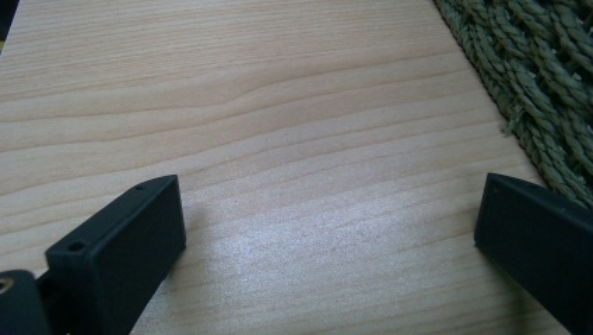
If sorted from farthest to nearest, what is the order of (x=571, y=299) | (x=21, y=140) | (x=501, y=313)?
(x=21, y=140), (x=501, y=313), (x=571, y=299)

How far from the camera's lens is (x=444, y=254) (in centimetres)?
12.9

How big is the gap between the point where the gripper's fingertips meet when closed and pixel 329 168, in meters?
0.034

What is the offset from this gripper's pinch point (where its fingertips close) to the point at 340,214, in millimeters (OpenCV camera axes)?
(10, 15, 24)

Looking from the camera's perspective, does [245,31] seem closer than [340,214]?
No

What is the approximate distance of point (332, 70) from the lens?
172 mm

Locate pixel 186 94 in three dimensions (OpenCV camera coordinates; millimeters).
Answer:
(-59, -40, 164)

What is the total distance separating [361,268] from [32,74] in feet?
0.671

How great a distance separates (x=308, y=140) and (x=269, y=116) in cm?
2.5

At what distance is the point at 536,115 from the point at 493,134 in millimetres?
20

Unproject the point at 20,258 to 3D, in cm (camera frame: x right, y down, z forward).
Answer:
(-11.6, 3.9, 12.7)

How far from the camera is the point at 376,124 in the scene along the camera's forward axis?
156 mm

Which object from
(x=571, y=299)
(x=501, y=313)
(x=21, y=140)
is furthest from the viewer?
(x=21, y=140)

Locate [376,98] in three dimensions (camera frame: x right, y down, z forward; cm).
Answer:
(4.4, -3.7, 16.4)

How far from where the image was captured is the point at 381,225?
134 mm

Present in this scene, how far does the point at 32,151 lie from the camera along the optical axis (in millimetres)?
149

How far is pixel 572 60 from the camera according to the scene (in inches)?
4.80

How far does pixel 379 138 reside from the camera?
153 millimetres

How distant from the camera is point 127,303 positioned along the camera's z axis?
0.069m

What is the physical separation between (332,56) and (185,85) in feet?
0.279

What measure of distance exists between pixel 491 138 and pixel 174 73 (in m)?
0.174

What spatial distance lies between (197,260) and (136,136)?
7.2 cm

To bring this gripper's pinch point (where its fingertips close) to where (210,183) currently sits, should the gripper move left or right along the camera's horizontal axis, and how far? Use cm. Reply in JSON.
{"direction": "left", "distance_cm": 5.0}

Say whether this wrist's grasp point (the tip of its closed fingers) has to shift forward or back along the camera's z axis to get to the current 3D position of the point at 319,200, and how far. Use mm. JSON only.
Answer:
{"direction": "forward", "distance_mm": 26}

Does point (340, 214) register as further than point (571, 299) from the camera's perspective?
Yes

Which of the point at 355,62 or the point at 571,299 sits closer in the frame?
the point at 571,299

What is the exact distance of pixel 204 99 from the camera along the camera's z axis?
16.2 cm
